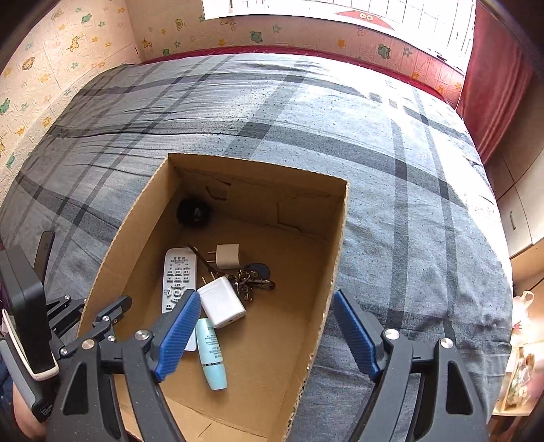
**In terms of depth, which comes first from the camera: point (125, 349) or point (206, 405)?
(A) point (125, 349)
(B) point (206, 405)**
(A) point (125, 349)

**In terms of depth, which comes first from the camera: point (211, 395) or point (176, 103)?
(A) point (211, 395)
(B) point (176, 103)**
(A) point (211, 395)

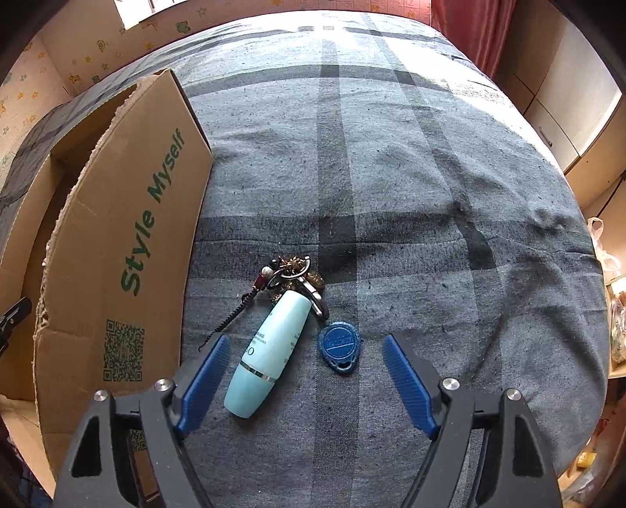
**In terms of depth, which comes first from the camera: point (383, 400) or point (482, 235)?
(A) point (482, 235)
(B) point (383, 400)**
(B) point (383, 400)

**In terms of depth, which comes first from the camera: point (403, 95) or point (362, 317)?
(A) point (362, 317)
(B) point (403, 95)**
(A) point (362, 317)

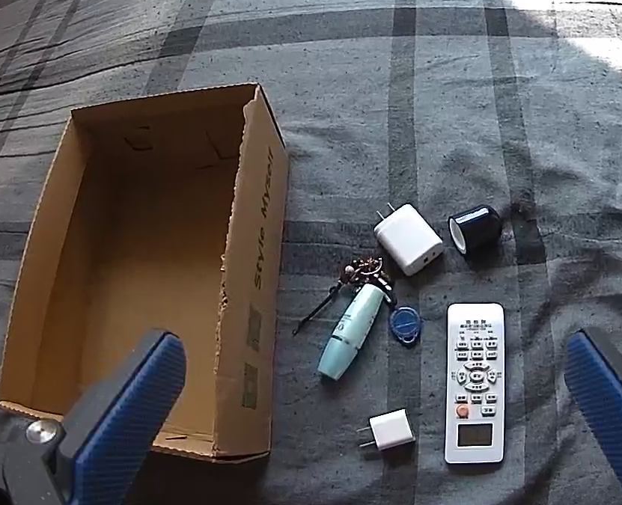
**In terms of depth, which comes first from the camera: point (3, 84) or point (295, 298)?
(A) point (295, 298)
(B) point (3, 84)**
(A) point (295, 298)

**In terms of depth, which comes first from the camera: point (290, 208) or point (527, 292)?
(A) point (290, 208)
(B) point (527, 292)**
(B) point (527, 292)

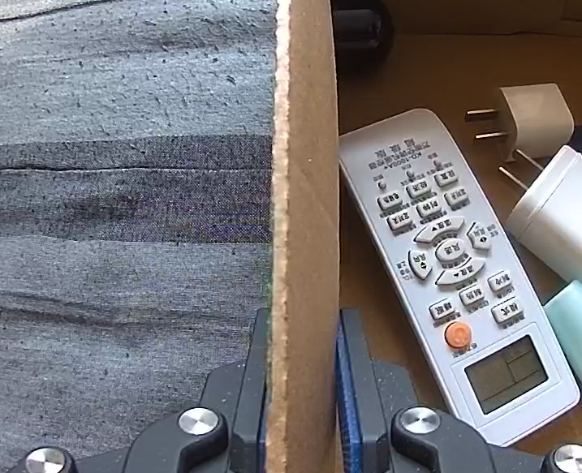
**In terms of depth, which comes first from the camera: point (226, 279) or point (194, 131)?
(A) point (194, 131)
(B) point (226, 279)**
(B) point (226, 279)

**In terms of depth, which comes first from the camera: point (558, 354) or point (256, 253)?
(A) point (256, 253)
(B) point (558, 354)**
(B) point (558, 354)

